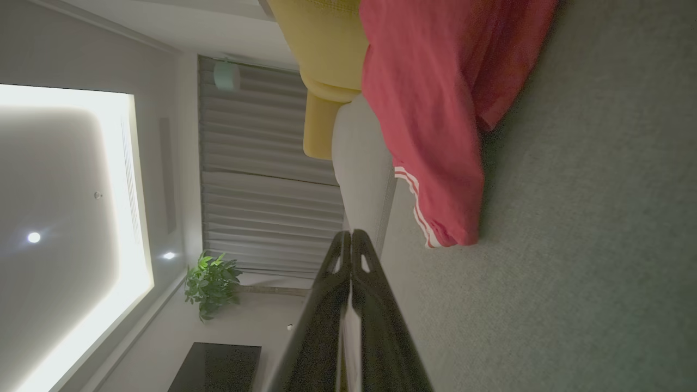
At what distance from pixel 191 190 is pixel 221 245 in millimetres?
932

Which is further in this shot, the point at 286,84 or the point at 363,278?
the point at 286,84

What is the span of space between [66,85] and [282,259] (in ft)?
10.42

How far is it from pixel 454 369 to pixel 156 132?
399.6cm

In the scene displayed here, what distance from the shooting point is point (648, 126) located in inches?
4.15

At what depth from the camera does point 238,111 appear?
11.768 ft

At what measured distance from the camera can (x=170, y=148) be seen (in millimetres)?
3541

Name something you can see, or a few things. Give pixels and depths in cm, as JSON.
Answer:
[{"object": "garment", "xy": [430, 109], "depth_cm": 18.4}, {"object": "plant", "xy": [209, 282], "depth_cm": 342.1}]

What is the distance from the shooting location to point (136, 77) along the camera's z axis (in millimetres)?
2672

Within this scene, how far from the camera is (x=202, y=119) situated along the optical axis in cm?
359.0

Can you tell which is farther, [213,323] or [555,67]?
[213,323]

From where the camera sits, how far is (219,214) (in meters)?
4.03

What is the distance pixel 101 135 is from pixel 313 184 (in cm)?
239.8

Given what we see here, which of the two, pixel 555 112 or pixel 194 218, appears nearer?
pixel 555 112

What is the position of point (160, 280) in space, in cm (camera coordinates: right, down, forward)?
(-263.0, 88.0, 368.7)

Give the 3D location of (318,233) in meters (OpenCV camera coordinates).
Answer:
(-0.491, 0.260, 4.297)

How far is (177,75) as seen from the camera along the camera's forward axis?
335.0 cm

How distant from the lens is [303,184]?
400.1 cm
